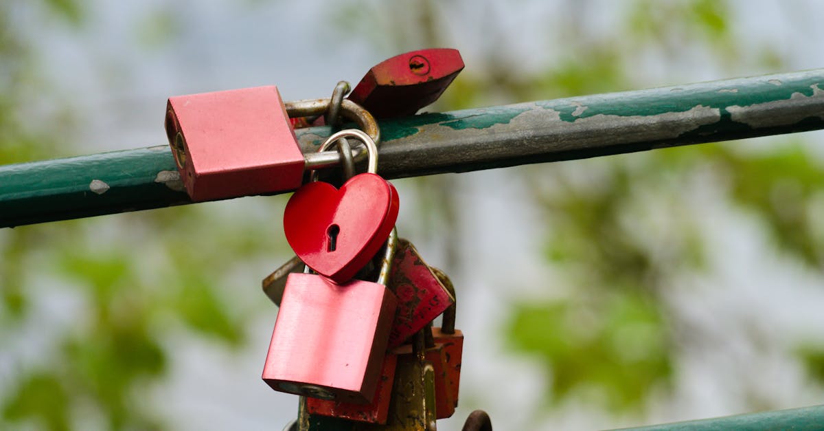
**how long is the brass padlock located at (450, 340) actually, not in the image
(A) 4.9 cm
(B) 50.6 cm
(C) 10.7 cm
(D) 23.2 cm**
A

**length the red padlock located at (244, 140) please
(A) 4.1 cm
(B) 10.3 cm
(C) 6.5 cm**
C

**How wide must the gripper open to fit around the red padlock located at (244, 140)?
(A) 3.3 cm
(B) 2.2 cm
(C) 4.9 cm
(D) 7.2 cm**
A

